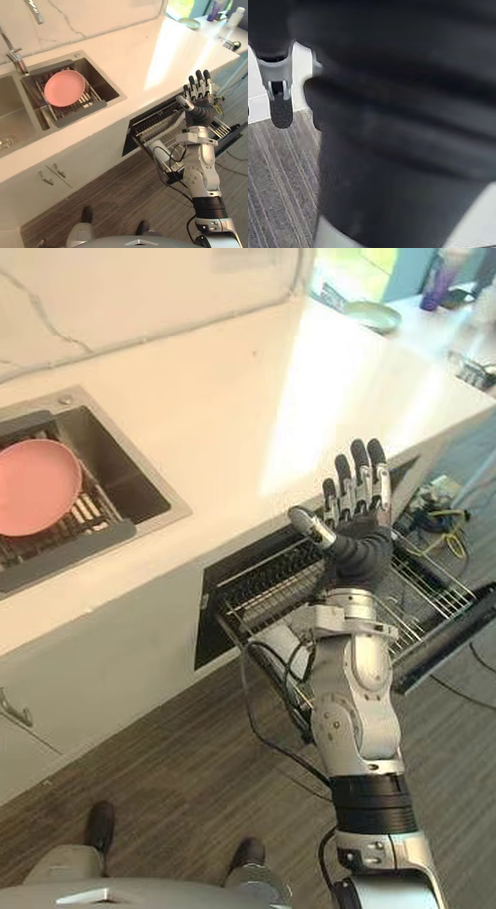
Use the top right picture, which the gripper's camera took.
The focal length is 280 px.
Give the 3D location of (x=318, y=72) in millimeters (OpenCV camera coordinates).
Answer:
(-12, -12, 64)

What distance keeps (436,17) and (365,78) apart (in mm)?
16

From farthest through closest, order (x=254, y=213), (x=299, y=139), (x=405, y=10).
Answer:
1. (x=299, y=139)
2. (x=254, y=213)
3. (x=405, y=10)

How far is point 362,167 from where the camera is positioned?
62 mm

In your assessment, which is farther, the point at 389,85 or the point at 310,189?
the point at 310,189

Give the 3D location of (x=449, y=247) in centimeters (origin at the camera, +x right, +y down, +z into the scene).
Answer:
(10.9, 17.8, 41.2)

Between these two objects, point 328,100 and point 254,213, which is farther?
point 254,213

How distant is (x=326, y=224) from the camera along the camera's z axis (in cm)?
7.1

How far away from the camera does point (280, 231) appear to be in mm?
586

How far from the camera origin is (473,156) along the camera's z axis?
63mm

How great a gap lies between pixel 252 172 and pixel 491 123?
2.118 ft

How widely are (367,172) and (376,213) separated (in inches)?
0.43

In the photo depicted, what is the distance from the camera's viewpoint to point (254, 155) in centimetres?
64.1

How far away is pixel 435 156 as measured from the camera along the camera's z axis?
6.0 cm

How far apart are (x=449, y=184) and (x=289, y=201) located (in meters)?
0.619

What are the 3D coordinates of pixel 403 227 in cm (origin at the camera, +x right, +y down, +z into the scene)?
(0.7, 2.4, 6.6)

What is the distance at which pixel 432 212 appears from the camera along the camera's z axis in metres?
0.067

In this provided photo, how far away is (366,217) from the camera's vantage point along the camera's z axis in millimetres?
66

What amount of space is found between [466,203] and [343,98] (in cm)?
3.9

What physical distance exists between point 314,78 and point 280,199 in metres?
0.618

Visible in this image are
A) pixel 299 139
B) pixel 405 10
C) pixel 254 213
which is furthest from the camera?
pixel 299 139

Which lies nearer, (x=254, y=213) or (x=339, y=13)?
(x=339, y=13)

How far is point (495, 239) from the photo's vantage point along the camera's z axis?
0.334 metres
